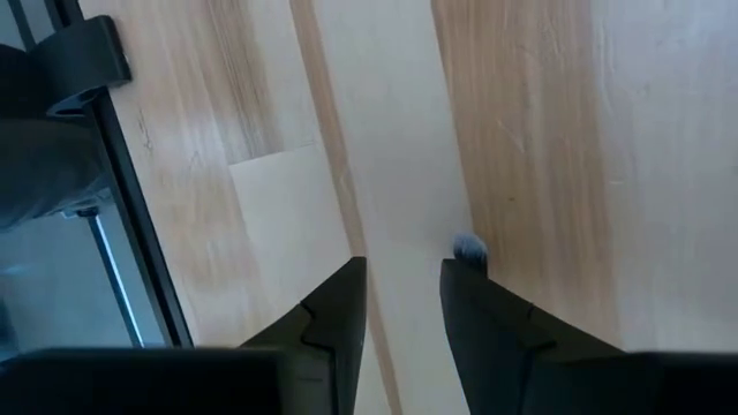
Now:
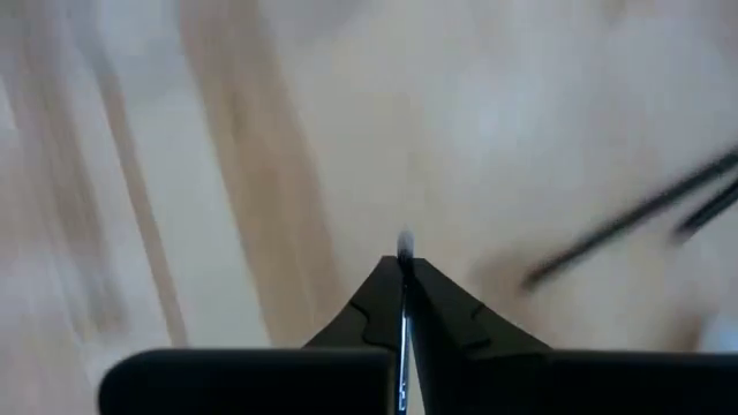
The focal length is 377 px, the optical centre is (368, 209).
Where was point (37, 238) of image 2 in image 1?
[190, 37]
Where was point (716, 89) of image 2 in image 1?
out of view
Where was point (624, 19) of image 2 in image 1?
out of view
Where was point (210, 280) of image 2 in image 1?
[393, 96]
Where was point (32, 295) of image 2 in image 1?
[191, 109]
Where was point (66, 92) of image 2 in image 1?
out of view
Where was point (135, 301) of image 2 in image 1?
[297, 122]
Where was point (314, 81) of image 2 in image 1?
out of view
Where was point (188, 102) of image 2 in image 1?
out of view
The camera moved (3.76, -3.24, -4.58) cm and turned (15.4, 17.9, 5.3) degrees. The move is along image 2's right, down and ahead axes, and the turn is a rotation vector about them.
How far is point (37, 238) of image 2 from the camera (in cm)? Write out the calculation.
Same point in image 1: (190, 37)
Lens distortion: small
Corrected for the turn = (190, 37) rotated by (-15.4, -17.9, -5.3) degrees = (26, 149)
Shift in y = 149 - 238 = -89 px
Pixels from centre = 149 - 209 = -60 px
Depth = (focal length * move down - pixels from centre * move ahead) / shift = (377 * (-3.24) - (-60) * (-4.58)) / (-89) = (-1221.48 - 274.8) / (-89) = -1496.28 / (-89) = 16.8 cm
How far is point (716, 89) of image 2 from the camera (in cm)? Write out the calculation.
Same point in image 1: out of view, so can't triangulate
Estimated depth ≈ 14.4 cm
